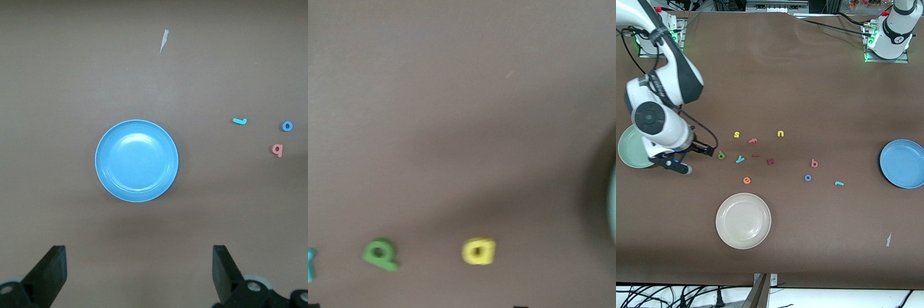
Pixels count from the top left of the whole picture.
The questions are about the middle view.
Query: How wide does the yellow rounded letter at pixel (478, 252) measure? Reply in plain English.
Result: About 3.1 centimeters, judging by the image.
